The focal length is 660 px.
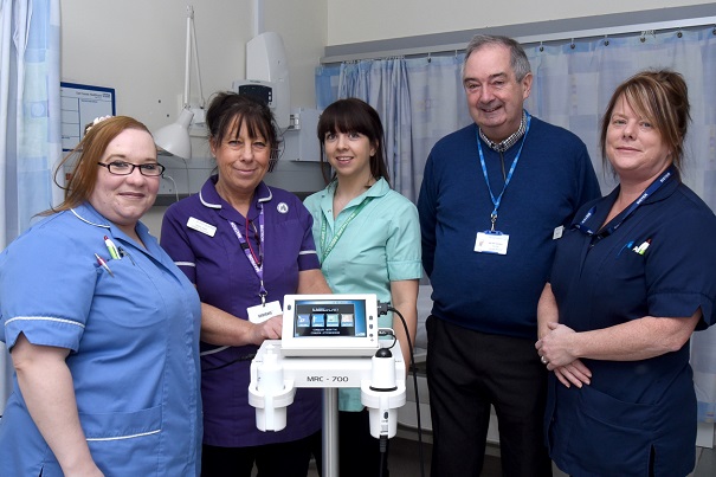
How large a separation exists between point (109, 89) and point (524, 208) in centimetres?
159

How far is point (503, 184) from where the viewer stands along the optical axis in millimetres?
1842

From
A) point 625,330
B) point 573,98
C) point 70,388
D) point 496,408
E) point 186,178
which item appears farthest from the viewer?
point 573,98

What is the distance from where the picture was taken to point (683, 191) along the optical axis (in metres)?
1.51

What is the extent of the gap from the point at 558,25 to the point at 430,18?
2.40ft

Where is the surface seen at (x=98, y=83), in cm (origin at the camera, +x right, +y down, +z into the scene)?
(-95, -57, 241)

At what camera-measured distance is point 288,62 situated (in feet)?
11.4

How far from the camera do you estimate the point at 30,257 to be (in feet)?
3.90

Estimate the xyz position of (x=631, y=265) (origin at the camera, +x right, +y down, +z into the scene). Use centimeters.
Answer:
(61, 6, 146)

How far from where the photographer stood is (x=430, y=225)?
2133 mm

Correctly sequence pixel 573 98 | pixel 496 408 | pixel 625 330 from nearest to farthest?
pixel 625 330
pixel 496 408
pixel 573 98

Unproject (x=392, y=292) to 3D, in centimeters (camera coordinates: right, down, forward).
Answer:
(10, 15, 187)

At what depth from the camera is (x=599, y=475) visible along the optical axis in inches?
60.1

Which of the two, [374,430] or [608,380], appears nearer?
[374,430]

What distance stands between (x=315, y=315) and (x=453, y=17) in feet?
9.17

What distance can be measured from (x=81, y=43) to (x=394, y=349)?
1726mm

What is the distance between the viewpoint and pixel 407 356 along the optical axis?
2.25 m

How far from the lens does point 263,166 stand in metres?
1.69

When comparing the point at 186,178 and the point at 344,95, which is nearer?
the point at 186,178

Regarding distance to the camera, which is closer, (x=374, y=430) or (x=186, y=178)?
(x=374, y=430)

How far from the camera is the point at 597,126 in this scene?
10.6ft

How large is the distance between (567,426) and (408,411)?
150cm

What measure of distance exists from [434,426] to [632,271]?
2.61 ft
